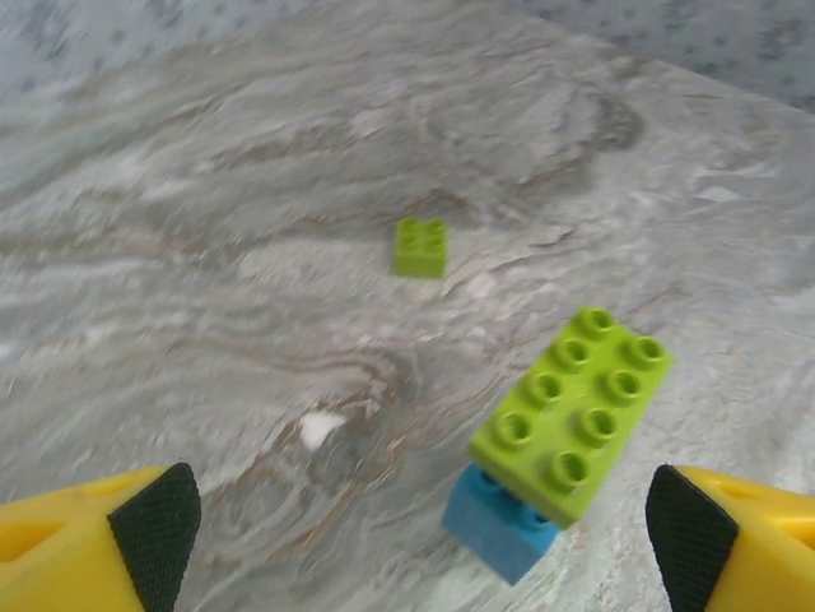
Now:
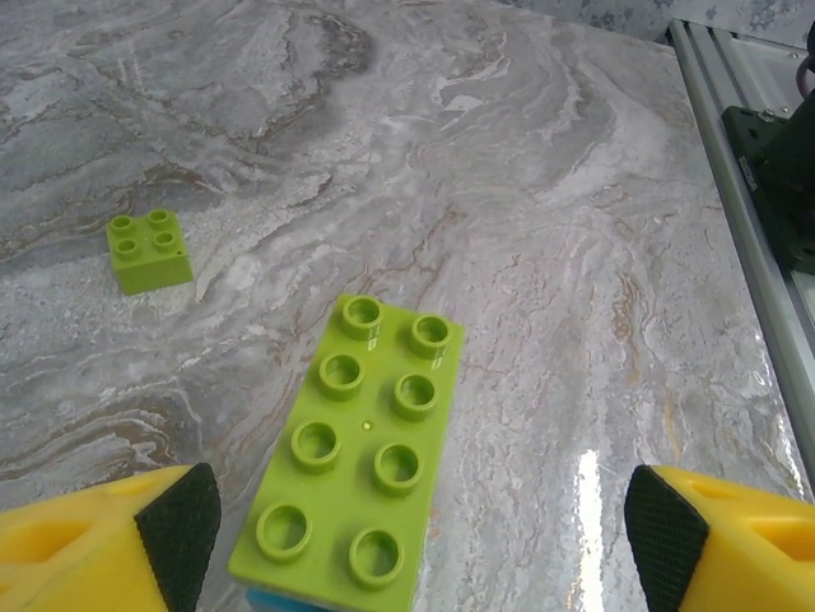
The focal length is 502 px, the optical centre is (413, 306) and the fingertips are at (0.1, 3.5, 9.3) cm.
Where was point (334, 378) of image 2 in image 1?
[566, 355]
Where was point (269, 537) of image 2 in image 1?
[502, 430]
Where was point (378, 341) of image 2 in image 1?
[602, 344]
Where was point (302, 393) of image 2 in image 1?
[540, 358]
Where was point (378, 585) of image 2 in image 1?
[568, 487]
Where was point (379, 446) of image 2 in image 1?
[589, 407]
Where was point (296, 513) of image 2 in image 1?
[522, 423]
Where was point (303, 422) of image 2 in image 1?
[541, 372]
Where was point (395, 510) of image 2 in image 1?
[588, 452]
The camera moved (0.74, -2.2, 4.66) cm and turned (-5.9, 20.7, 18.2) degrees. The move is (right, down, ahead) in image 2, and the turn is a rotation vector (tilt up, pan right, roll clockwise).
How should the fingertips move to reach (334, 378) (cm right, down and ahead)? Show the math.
Same point in image 1: (566, 355)
Lens distortion: small
With the camera's turn undone = (566, 355) rotated by (5.9, -20.7, -18.2) degrees = (382, 283)
Parallax in y = 283 − 378 = -95 px
Pixels from centre = 283 − 306 = -23 px
Depth = (focal length × move down − pixels from centre × move ahead) ÷ parallax = (502 × (-2.2) − (-23) × 4.66) ÷ (-95) = (-1104.4 − (-107.18)) ÷ (-95) = -997.22 ÷ (-95) = 10.5 cm
Right of the camera = (x − centre x) × depth ÷ focal length = (334 − 413) × 10.5 ÷ 502 = -1.7 cm
Down from the camera = (y − centre y) × depth ÷ focal length = (378 − 306) × 10.5 ÷ 502 = 1.5 cm
Offset = (right, down, depth) − fingertips = (-1.7, 1.5, 10.5) − (0.1, 3.5, 9.3) = (-1.8, -2.0, 1.2) cm
Between the fingers? no
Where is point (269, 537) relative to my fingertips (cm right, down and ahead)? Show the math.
Same point in image 1: (502, 430)
Lens distortion: small
With the camera's turn undone = (502, 430) rotated by (5.9, -20.7, -18.2) degrees = (347, 371)
Parallax in y = 371 − 537 = -166 px
Pixels from centre = 371 − 306 = 65 px
Depth = (focal length × move down − pixels from centre × move ahead) ÷ parallax = (502 × (-2.2) − 65 × 4.66) ÷ (-166) = (-1104.4 − 302.9) ÷ (-166) = -1407.3 ÷ (-166) = 8.5 cm
Right of the camera = (x − centre x) × depth ÷ focal length = (269 − 413) × 8.5 ÷ 502 = -2.4 cm
Down from the camera = (y − centre y) × depth ÷ focal length = (537 − 306) × 8.5 ÷ 502 = 3.9 cm
Offset = (right, down, depth) − fingertips = (-2.4, 3.9, 8.5) − (0.1, 3.5, 9.3) = (-2.5, 0.4, -0.8) cm
Between the fingers? maybe
